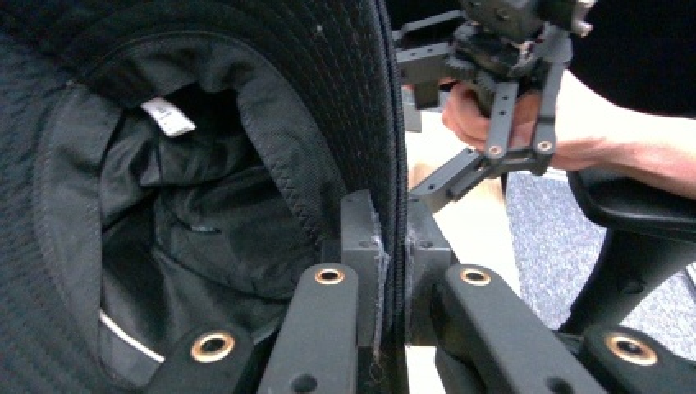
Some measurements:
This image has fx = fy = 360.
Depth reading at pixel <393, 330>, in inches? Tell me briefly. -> Relative to the camera, pixel <393, 330> sits at a depth of 3.2 inches.
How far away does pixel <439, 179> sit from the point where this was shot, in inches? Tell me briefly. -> The distance between the lens and pixel <439, 179> is 6.9 inches.
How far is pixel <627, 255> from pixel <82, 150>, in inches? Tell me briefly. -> The real-world distance between pixel <627, 255> and pixel <82, 150> is approximately 19.1 inches.
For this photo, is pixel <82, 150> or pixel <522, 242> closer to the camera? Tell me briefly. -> The nearer to the camera, of pixel <82, 150> and pixel <522, 242>, is pixel <82, 150>.
